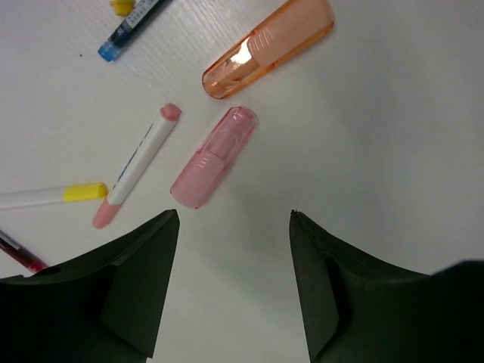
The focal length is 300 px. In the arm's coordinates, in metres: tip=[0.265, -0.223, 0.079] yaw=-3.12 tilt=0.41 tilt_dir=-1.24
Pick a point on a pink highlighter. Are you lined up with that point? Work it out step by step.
Pink highlighter: at (214, 156)
Where the gripper would land: (248, 159)
Offset right in the image ≈ -0.023 m
Offset up in the image ≈ 0.005 m
Image right, in the arm's axes = (cos(yaw), sin(yaw)) = (cos(-3.12), sin(-3.12)) = (-1.000, -0.022)
Image up, in the arm's axes = (-sin(yaw), cos(yaw)) = (0.022, -1.000)
Move = offset right · image right + offset up · image up = -0.023 · (-1.000, -0.022) + 0.005 · (0.022, -1.000) = (0.023, -0.004) m
Goal = tip + move = (0.265, -0.223) + (0.023, -0.004) = (0.288, -0.227) m
Distance to move = √(0.023² + (-0.004)²) = 0.023 m
Lined up (within 0.02 m)? 0.023 ≥ 0.02, so no
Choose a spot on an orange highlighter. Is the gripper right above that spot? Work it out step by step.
Orange highlighter: at (268, 47)
Where the gripper would land: (248, 159)
Offset right in the image ≈ 0.013 m
Offset up in the image ≈ 0.076 m
Image right, in the arm's axes = (cos(yaw), sin(yaw)) = (cos(-3.12), sin(-3.12)) = (-1.000, -0.022)
Image up, in the arm's axes = (-sin(yaw), cos(yaw)) = (0.022, -1.000)
Move = offset right · image right + offset up · image up = 0.013 · (-1.000, -0.022) + 0.076 · (0.022, -1.000) = (-0.011, -0.076) m
Goal = tip + move = (0.265, -0.223) + (-0.011, -0.076) = (0.254, -0.299) m
Distance to move = √((-0.011)² + (-0.076)²) = 0.077 m
Lined up (within 0.02 m)? 0.077 ≥ 0.02, so no
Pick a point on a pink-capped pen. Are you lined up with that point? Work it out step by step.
Pink-capped pen: at (136, 166)
Where the gripper would land: (248, 159)
Offset right in the image ≈ -0.082 m
Offset up in the image ≈ -0.005 m
Image right, in the arm's axes = (cos(yaw), sin(yaw)) = (cos(-3.12), sin(-3.12)) = (-1.000, -0.022)
Image up, in the arm's axes = (-sin(yaw), cos(yaw)) = (0.022, -1.000)
Move = offset right · image right + offset up · image up = -0.082 · (-1.000, -0.022) + (-0.005) · (0.022, -1.000) = (0.082, 0.007) m
Goal = tip + move = (0.265, -0.223) + (0.082, 0.007) = (0.347, -0.216) m
Distance to move = √(0.082² + 0.007²) = 0.082 m
Lined up (within 0.02 m)? 0.082 ≥ 0.02, so no
